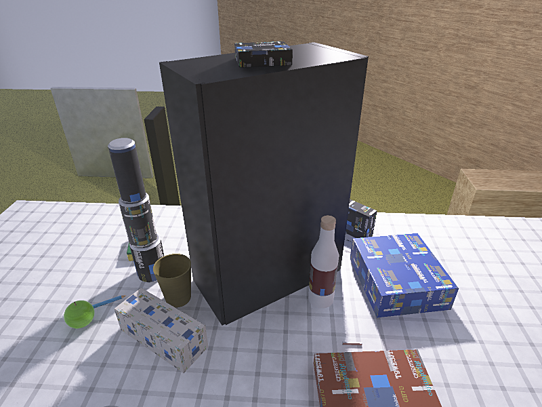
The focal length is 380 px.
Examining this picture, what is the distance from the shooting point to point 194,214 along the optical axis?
2.523ft

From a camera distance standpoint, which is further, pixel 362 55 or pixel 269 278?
pixel 269 278

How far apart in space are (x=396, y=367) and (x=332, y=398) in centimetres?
14.2

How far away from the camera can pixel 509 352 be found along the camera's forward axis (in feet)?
2.570

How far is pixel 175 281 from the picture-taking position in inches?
32.63

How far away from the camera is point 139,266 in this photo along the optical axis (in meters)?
0.926

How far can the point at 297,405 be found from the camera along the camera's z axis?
69.2 cm

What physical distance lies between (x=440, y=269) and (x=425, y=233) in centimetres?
25.0

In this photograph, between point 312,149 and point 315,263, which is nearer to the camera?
point 312,149

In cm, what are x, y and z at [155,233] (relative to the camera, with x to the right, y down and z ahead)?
(-27.7, 7.1, 91.0)

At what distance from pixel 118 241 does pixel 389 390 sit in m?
0.804

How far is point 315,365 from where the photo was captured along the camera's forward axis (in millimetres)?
734

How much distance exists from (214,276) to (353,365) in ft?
1.049

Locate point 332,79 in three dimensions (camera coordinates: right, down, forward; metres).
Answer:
(0.112, -0.222, 0.683)

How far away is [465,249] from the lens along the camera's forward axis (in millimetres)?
1060

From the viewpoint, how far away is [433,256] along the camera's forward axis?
0.930 m

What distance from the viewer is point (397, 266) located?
2.947 ft

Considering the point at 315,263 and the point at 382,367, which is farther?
the point at 315,263

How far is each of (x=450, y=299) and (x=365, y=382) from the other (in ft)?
1.002

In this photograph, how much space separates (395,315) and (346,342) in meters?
0.146

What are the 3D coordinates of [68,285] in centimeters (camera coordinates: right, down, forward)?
(-50.6, 20.4, 94.8)
